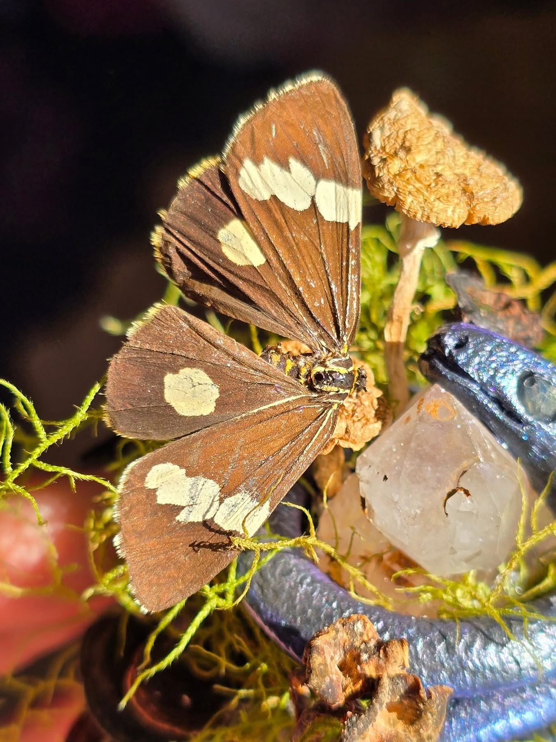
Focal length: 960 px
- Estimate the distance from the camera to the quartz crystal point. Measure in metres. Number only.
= 0.084
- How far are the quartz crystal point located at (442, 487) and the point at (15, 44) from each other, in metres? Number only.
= 0.073
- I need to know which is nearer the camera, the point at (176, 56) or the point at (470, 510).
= point at (470, 510)
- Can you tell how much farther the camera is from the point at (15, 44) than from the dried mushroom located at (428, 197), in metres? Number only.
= 0.037
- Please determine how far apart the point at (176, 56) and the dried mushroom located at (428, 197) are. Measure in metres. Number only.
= 0.056
